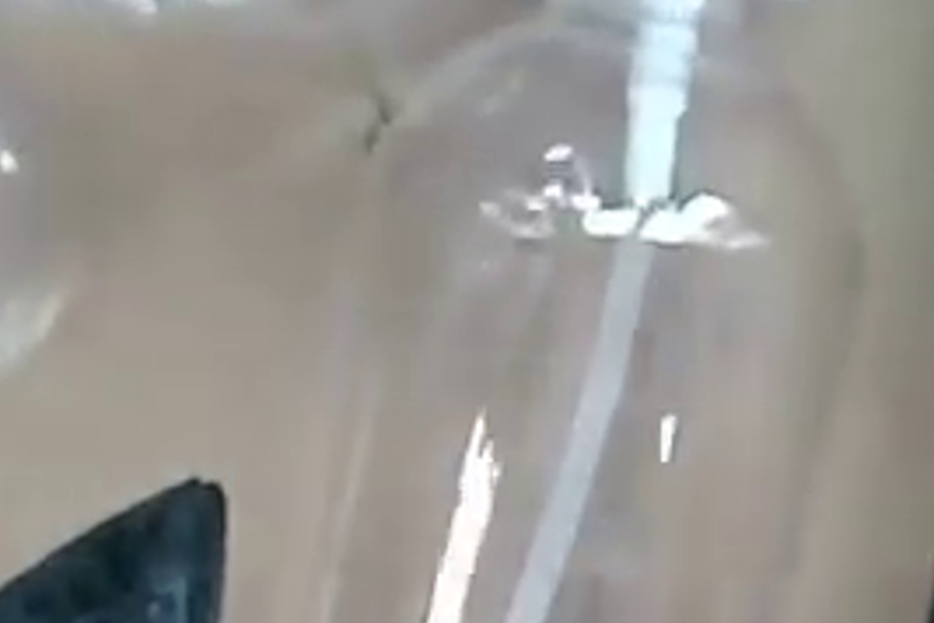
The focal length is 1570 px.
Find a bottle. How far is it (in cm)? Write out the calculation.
Position in the image: (599, 306)
Endpoints: (366, 236), (841, 340)
Apparent size = √((841 − 366)² + (340 − 236)²) = 486 px
True size ≈ 4.6 cm
Distance = focal length × true size / apparent size = 1570 × 4.6 / 486 = 14.9 cm
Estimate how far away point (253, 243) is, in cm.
15.4
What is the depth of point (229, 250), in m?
0.15
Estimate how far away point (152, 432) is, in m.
0.16
